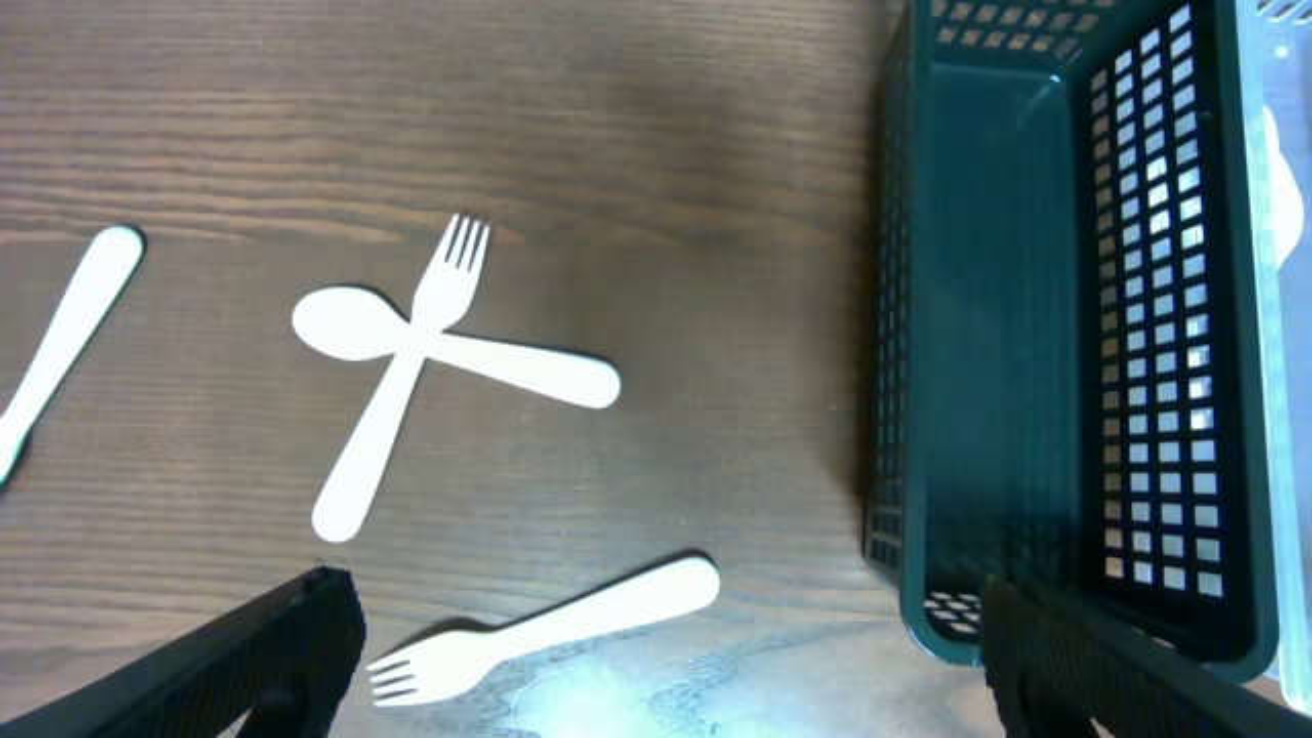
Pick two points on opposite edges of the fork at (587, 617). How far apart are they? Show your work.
Physical size ≈ 16.0 cm
Edges: (374, 689), (719, 574)
Size in pixels = √((719 - 374)² + (689 - 574)²) = 364 px
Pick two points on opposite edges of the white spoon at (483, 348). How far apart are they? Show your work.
Physical size ≈ 15.9 cm
Edges: (294, 312), (618, 375)
Size in pixels = √((618 - 294)² + (375 - 312)²) = 330 px
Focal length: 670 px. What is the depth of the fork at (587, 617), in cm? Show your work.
Depth = focal length · physical size / size in pixels = 670 · 16.0 / 364 = 29.5 cm
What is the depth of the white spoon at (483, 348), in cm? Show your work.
Depth = focal length · physical size / size in pixels = 670 · 15.9 / 330 = 32.3 cm
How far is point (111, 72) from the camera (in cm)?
34.0
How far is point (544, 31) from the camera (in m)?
0.35
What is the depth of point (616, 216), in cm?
33.3
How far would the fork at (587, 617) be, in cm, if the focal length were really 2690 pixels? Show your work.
Depth = focal length · physical size / size in pixels = 2690 · 16.0 / 364 = 118.2 cm
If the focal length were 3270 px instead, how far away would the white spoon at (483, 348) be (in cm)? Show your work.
Depth = focal length · physical size / size in pixels = 3270 · 15.9 / 330 = 157.6 cm
